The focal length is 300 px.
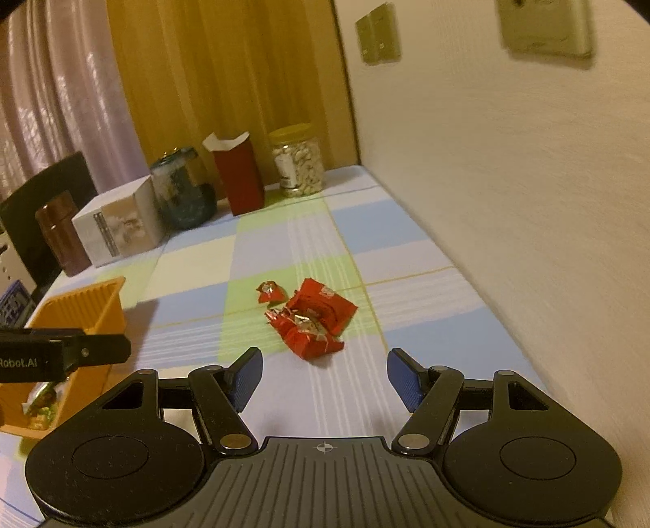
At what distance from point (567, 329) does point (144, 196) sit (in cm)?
71.0

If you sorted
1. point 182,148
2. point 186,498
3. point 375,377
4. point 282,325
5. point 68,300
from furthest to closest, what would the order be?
point 182,148, point 68,300, point 282,325, point 375,377, point 186,498

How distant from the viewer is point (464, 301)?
0.31 m

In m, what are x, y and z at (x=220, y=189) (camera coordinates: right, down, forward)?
(-0.243, -0.217, 0.669)

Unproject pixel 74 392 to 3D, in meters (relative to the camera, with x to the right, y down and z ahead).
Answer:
(-0.265, 0.118, 0.225)

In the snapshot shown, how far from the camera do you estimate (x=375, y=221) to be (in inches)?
18.77

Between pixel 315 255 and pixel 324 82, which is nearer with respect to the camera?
pixel 315 255

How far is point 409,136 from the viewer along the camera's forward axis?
0.40 metres

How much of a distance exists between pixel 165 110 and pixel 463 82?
625mm

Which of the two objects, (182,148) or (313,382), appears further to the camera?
(182,148)

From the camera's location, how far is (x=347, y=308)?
0.32 metres

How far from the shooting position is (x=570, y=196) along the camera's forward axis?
0.486 feet

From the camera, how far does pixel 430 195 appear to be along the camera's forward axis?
0.39 meters

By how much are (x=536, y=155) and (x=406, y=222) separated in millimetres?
289

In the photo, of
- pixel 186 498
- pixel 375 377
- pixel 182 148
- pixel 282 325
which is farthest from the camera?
pixel 182 148

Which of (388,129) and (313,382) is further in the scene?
(388,129)

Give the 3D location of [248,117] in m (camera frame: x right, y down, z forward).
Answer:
(-0.169, -0.371, 0.602)

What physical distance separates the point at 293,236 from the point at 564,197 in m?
0.40

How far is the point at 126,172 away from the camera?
1.34 meters

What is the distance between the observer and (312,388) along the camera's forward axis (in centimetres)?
26.2

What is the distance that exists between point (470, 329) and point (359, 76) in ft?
1.72

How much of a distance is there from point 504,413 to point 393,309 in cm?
26.2

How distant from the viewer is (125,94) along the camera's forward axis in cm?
49.4
